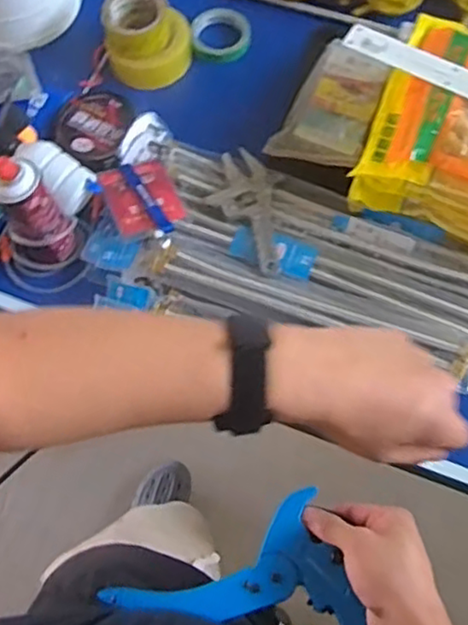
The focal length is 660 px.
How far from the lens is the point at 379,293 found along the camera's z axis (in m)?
0.843

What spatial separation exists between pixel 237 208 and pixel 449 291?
0.972 feet

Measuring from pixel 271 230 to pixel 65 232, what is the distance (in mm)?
271

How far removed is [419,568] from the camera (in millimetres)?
509

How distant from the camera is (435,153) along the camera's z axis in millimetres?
774

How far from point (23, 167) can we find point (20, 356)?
464 millimetres

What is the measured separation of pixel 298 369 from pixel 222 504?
1.442 meters

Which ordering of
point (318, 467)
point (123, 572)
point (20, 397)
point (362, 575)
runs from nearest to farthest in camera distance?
point (20, 397), point (362, 575), point (123, 572), point (318, 467)

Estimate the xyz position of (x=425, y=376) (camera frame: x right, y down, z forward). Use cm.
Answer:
(11.8, 4.0, 41.4)

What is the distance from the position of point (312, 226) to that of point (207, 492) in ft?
3.470

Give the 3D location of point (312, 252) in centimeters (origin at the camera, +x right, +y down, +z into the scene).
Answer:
(10.2, -7.8, 87.2)

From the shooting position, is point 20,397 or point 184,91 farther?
point 184,91

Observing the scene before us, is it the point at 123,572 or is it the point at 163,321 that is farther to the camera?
the point at 123,572

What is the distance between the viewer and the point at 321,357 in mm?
393

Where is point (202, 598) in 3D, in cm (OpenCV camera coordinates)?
(-2.6, 23.3, 53.9)

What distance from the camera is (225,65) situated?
3.444 ft

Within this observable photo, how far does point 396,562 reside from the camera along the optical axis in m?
0.509

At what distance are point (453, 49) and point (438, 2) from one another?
0.273 meters

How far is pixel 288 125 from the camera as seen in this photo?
962mm

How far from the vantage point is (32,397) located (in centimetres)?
35.2

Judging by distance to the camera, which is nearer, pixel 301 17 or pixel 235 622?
pixel 235 622

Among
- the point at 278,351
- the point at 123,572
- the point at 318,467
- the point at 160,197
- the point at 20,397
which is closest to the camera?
the point at 20,397

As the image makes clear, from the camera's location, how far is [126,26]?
976 millimetres
